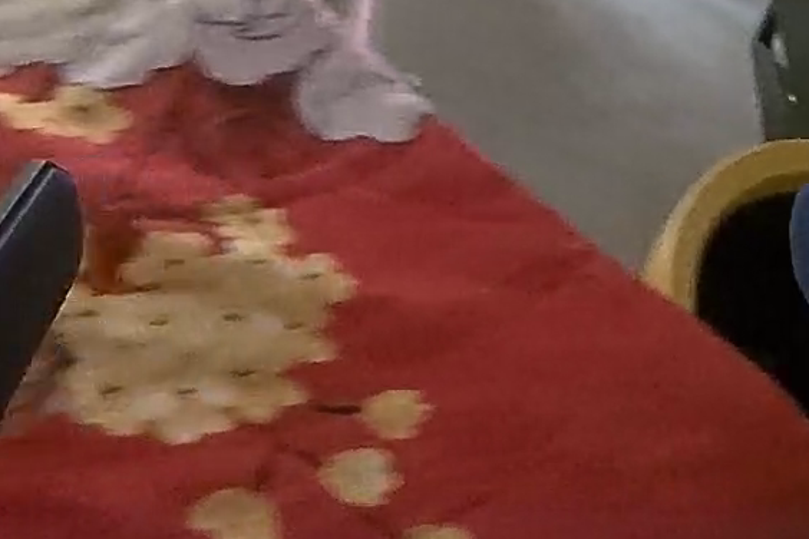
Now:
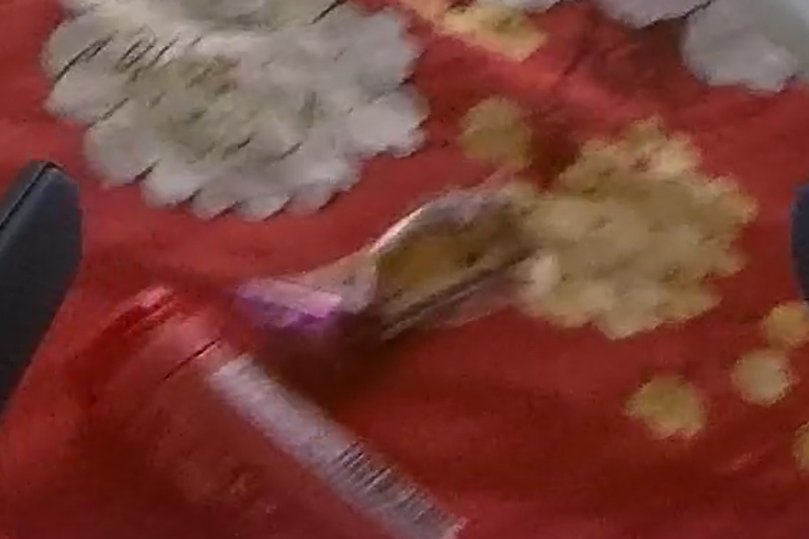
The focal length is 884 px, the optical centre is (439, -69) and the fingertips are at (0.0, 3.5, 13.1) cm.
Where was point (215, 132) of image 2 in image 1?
out of view
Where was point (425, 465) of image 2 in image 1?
out of view
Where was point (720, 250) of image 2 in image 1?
[309, 336]
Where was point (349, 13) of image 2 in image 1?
out of view
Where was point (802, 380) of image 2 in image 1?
[407, 478]
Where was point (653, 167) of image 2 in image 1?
[235, 248]
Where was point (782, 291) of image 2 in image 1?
[389, 376]
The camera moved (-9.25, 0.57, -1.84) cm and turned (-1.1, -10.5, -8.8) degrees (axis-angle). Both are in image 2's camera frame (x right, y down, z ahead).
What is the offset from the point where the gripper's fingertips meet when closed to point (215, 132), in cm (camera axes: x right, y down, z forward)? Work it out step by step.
Same point in image 1: out of view, so can't triangulate
Depth ≈ 22.9 cm
Right of the camera ≈ -6.0 cm
Down from the camera ≈ 5.4 cm
Offset = (right, down, depth) - fingertips = (-6.0, 5.4, 22.9) - (0.0, 3.5, 13.1) = (-6.0, 1.9, 9.8) cm
Between the fingers? no
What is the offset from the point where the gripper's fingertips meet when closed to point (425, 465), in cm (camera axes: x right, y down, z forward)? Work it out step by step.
Same point in image 1: out of view, so can't triangulate
Depth ≈ 16.9 cm
Right of the camera ≈ -0.3 cm
Down from the camera ≈ 11.8 cm
Offset = (right, down, depth) - fingertips = (-0.3, 11.8, 16.9) - (0.0, 3.5, 13.1) = (-0.3, 8.3, 3.8) cm
Between the fingers? no
